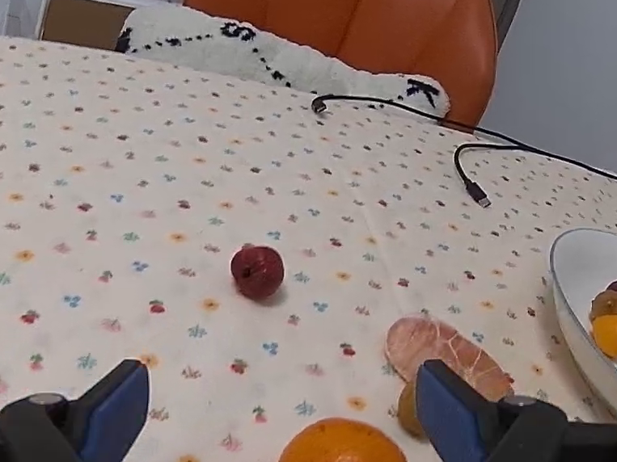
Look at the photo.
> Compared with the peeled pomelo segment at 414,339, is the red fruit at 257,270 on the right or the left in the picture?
left
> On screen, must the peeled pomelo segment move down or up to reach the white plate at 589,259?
up
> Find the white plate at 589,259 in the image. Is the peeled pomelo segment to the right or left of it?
left
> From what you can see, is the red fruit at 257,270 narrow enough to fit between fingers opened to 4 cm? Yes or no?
Yes
